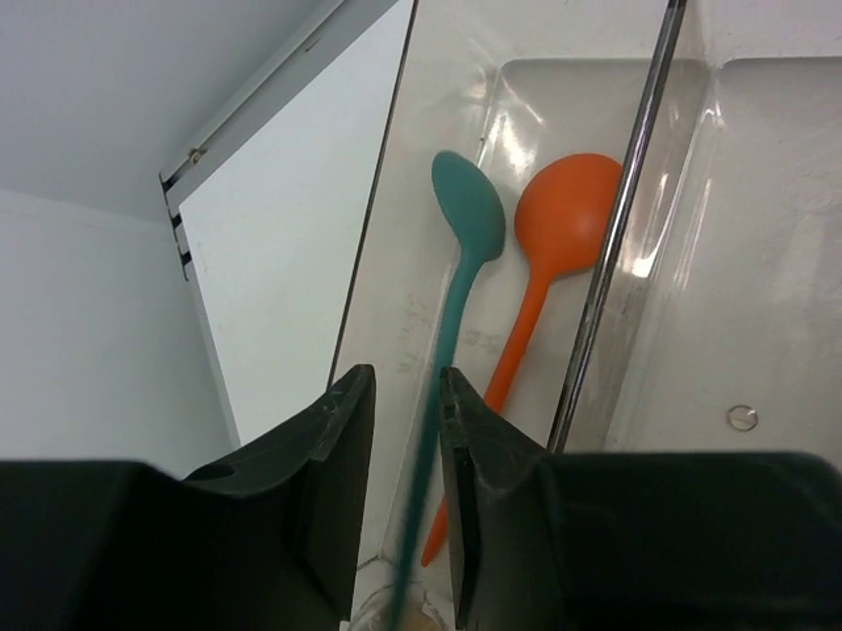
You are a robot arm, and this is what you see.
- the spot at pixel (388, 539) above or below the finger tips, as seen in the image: Below.
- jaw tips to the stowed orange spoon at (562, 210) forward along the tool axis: 2.5 inches.
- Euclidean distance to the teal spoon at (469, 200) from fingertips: 3.0 inches.
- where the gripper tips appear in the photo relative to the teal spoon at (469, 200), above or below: Below.
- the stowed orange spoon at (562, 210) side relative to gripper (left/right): Right.
